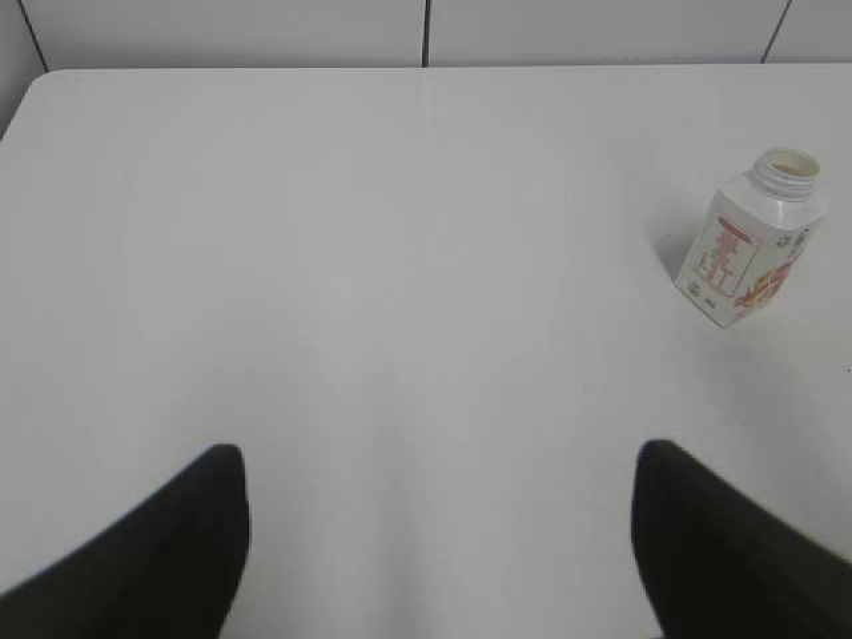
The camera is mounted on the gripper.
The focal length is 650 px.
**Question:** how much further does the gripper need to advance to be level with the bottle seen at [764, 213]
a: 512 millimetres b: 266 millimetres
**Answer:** b: 266 millimetres

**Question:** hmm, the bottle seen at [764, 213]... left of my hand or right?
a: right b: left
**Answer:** a: right

